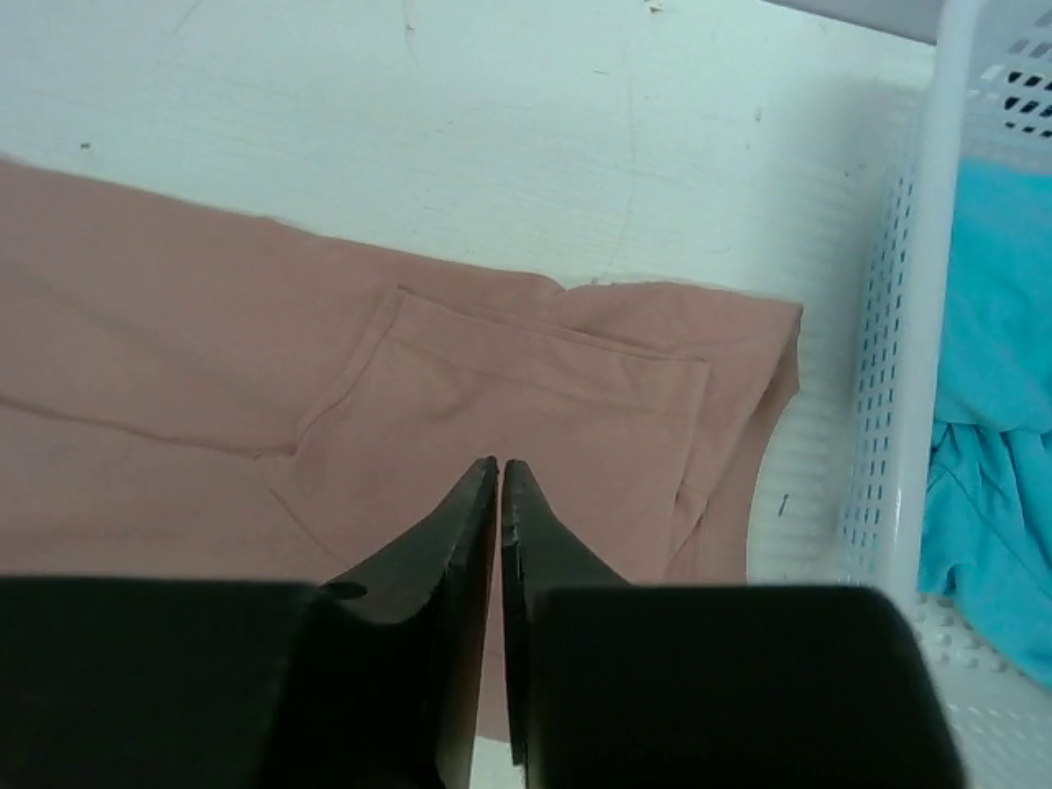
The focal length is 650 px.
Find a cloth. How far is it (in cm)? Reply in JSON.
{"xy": [988, 518], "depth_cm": 30.0}
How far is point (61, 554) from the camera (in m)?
0.299
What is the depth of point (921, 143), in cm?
24.8
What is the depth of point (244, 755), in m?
0.029
